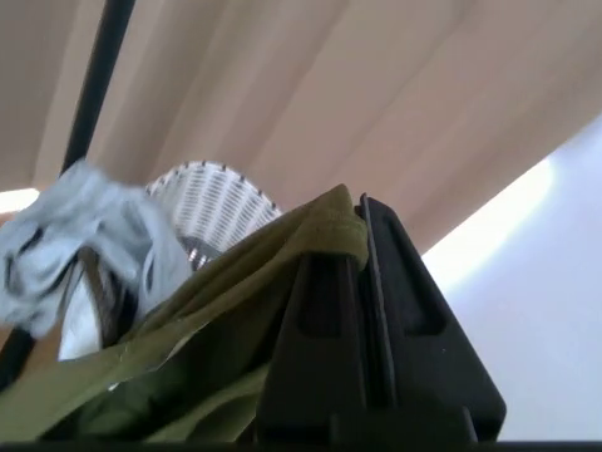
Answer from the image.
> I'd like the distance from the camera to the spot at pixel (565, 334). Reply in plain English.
In camera coordinates, the spot at pixel (565, 334) has a depth of 27.2 in.
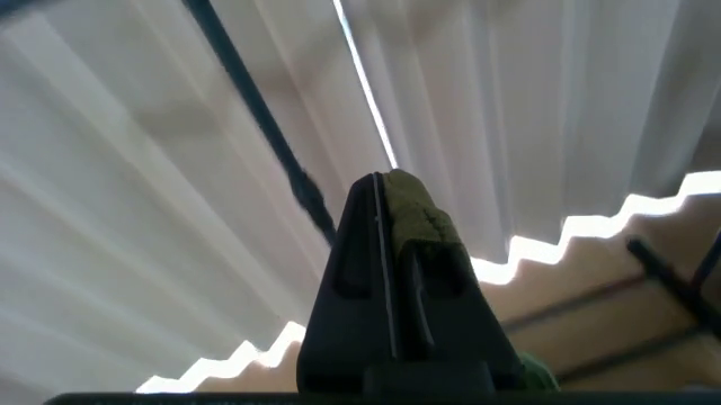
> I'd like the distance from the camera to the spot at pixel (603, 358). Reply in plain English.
In camera coordinates, the spot at pixel (603, 358) has a depth of 38.0 in.
